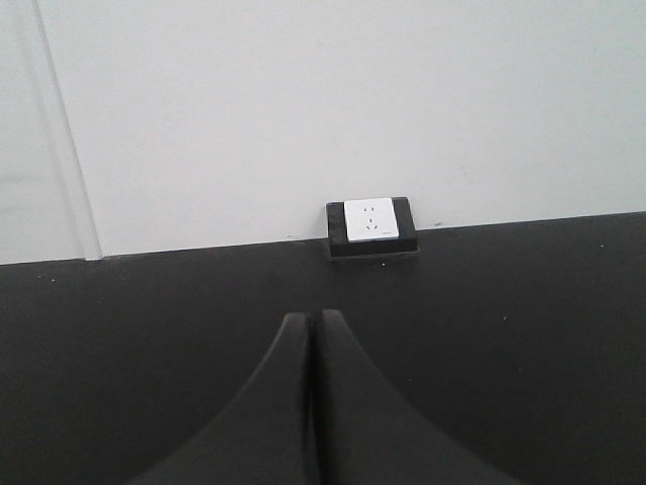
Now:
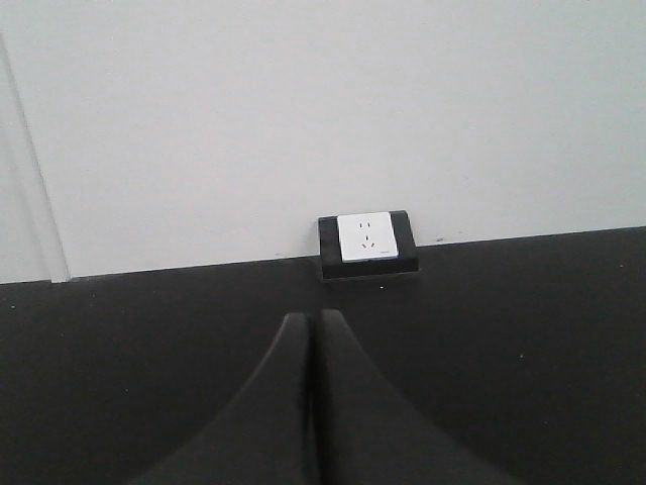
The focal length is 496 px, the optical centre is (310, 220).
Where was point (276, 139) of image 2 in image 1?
[288, 131]
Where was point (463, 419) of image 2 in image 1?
[450, 369]
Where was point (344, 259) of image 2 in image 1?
[350, 239]
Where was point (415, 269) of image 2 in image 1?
[414, 249]
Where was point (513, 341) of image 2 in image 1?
[498, 308]
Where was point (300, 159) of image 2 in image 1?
[310, 149]
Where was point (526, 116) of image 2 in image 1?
[517, 110]
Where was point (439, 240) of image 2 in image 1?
[437, 225]
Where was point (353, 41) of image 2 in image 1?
[359, 42]
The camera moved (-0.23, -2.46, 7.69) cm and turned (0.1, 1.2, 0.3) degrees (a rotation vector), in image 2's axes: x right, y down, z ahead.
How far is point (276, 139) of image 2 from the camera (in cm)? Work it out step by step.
Match in image 1: (288, 131)
Lens distortion: small
With the camera's turn undone = (288, 131) rotated by (-0.1, -1.2, -0.3) degrees = (277, 132)
Disparity in y = 132 - 139 = -7 px, too small to triangulate
Depth by eye ~ 76.4 cm
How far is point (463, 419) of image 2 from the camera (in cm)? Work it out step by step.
Match in image 1: (450, 369)
Lens distortion: small
With the camera's turn undone = (450, 369) rotated by (-0.1, -1.2, -0.3) degrees = (440, 368)
Disparity in y = 368 - 419 = -51 px
Pixels from centre = 368 - 220 = 148 px
Depth = (focal length * move down - pixels from centre * move ahead) / disparity = (496 * (-2.46) - 148 * 7.69) / (-51) = (-1220.16 - 1138.12) / (-51) = -2358.28 / (-51) = 46.2 cm
